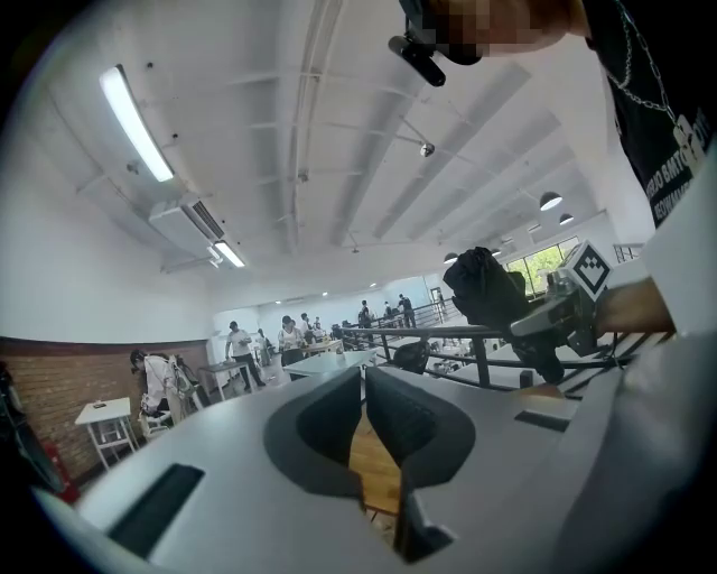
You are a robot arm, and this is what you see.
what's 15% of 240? 15% of 240 is 36.
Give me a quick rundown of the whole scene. It's a big white-walled room with a sloped white ceiling, light tables and several people standing or working around it. A gripper with dark jaws is in the foreground, and a person in a dark top with a chain is close by on the right. Dark railings run across the middle right, with a window behind.
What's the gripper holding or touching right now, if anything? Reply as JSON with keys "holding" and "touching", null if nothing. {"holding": null, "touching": null}
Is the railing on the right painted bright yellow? No, it's dark, close to black.
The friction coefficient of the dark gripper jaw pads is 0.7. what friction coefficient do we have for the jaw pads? The jaw pads have a friction coefficient of 0.7.
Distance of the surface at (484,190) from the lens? 3.23 metres
